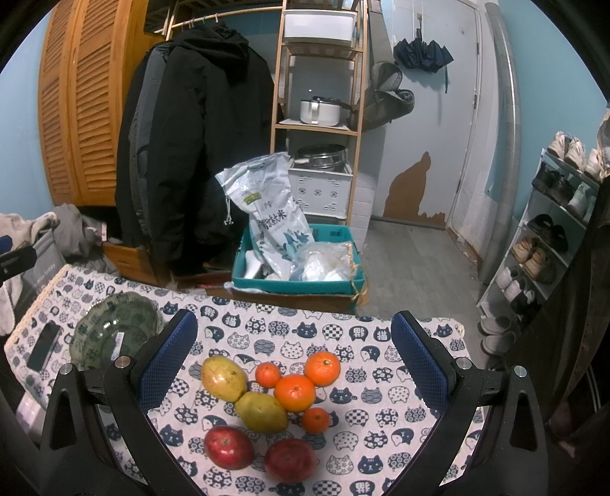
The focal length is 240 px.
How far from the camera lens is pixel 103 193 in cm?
71.3

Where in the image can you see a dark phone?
[43,345]

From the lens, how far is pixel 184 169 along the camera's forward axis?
1.879ft

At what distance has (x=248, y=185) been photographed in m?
0.587

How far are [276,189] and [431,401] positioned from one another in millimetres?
663

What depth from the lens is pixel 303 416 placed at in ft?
0.955

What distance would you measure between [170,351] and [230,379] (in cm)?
27.7

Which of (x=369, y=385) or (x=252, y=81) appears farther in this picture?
(x=252, y=81)

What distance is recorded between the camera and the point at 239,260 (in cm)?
66.4

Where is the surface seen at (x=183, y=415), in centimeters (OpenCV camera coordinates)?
(-17.4, 26.5, 26.9)

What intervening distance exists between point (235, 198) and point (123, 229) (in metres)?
0.480

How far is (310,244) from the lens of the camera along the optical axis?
0.631m

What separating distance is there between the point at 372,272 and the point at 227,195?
907mm

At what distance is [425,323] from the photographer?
0.442m

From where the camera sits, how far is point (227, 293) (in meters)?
0.823

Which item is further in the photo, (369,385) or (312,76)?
(312,76)

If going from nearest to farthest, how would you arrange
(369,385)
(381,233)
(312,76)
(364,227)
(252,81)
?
(369,385) < (252,81) < (312,76) < (364,227) < (381,233)

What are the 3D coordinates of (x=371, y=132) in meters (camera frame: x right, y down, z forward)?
(0.349, -0.521, 0.949)
